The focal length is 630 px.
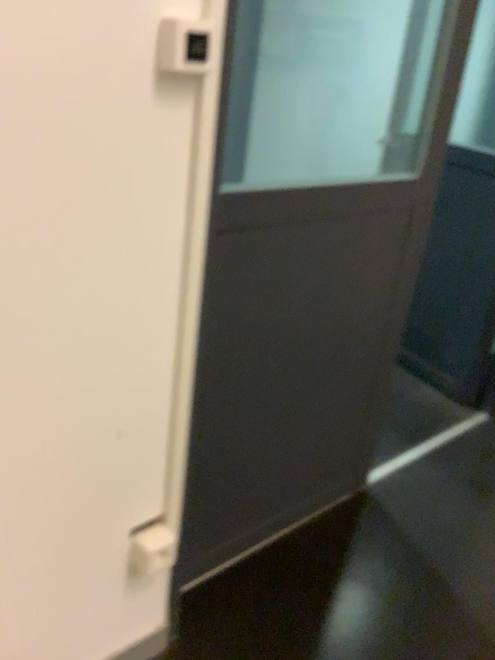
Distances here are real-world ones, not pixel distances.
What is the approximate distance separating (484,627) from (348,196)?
45.4 inches

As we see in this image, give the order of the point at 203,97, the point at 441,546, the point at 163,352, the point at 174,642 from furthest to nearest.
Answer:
the point at 441,546, the point at 174,642, the point at 163,352, the point at 203,97

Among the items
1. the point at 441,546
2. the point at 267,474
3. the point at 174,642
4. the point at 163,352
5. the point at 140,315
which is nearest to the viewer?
the point at 140,315

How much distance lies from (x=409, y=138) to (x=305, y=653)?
4.39ft

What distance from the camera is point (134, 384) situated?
1130 millimetres

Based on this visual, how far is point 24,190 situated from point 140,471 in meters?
0.60

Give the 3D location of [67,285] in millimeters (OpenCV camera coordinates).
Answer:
(-274, -67, 958)

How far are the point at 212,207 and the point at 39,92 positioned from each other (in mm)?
382

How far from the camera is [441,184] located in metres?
2.65

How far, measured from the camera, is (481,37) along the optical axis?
2472 millimetres

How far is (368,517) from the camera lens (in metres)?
2.02

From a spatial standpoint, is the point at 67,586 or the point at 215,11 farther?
the point at 67,586

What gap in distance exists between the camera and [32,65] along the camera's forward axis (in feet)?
2.63

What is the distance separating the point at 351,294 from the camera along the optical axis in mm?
1689

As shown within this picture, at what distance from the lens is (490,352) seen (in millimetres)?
2738

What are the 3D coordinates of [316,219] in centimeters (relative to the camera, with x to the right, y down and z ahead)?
(16, -26, 147)

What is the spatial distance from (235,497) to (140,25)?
48.4 inches

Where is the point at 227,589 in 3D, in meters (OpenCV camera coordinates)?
(-0.05, 0.70, 1.69)

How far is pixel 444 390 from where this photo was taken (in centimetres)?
281

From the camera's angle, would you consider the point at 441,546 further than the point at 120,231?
Yes

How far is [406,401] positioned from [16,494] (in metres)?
2.02

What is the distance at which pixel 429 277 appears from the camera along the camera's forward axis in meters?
2.74
